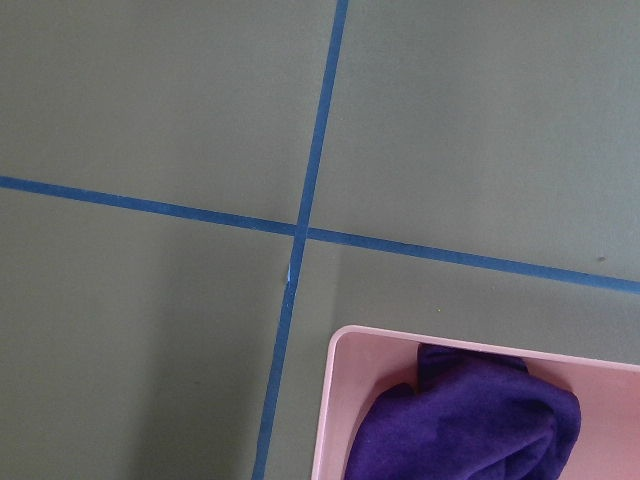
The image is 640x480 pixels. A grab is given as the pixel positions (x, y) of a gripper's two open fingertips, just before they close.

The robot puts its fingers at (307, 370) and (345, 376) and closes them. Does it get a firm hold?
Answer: Yes

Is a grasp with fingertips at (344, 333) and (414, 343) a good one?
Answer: No

